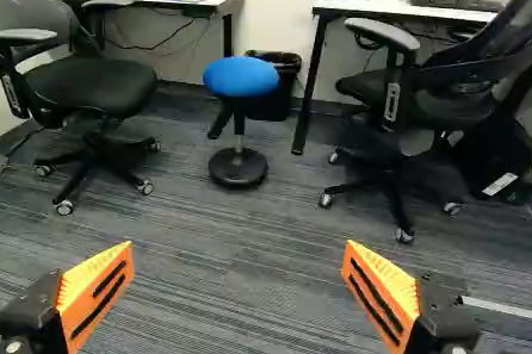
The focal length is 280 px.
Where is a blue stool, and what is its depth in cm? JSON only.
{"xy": [236, 80], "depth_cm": 112.6}
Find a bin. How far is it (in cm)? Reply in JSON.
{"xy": [273, 106], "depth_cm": 196.0}
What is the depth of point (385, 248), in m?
1.217
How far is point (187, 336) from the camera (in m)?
0.945
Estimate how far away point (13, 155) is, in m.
1.693
